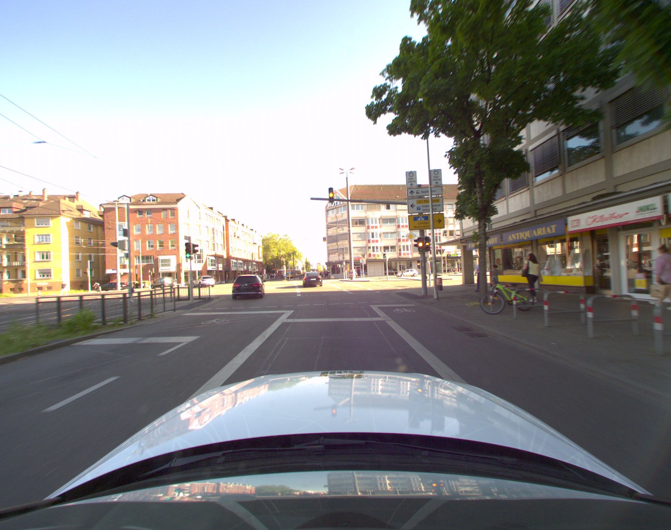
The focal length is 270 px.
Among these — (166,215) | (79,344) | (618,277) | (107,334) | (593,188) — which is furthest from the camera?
(166,215)

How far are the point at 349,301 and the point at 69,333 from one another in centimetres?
953

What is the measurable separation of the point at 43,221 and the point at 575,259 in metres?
78.6

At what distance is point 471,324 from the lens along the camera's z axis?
7010mm

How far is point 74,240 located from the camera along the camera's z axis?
55713 millimetres

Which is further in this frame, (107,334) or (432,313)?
(432,313)

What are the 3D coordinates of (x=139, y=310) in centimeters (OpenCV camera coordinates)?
(-642, 148, 893)

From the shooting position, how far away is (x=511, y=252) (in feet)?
51.8

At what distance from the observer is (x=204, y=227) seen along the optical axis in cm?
6044

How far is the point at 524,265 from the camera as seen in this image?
31.6 feet

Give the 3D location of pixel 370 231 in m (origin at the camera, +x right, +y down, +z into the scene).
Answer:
(7.71, -7.10, 58.21)

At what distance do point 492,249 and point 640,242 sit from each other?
24.0ft

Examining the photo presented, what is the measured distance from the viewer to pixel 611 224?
25.2ft

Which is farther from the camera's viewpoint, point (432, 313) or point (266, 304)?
point (266, 304)

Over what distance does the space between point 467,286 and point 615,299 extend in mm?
8090

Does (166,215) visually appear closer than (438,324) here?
No

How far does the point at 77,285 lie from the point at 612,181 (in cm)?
7800

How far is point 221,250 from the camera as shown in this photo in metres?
69.7

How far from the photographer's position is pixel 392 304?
1126 cm

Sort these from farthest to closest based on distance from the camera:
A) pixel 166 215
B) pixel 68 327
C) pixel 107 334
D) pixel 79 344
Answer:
1. pixel 166 215
2. pixel 68 327
3. pixel 107 334
4. pixel 79 344

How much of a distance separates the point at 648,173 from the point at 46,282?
78640 mm

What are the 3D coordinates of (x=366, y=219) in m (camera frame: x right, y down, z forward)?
(6.94, -9.70, 58.89)

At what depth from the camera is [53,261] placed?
172 feet
